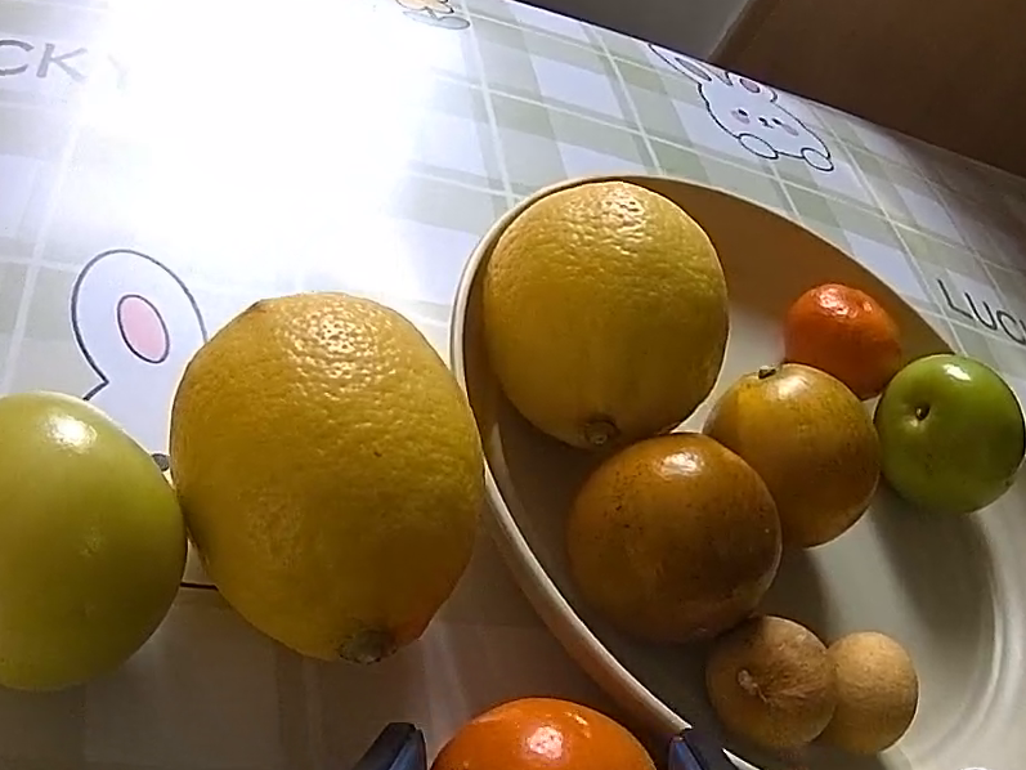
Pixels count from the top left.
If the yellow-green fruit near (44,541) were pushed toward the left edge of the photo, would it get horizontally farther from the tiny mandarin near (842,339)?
Yes.
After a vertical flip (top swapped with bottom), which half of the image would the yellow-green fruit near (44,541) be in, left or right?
Left.
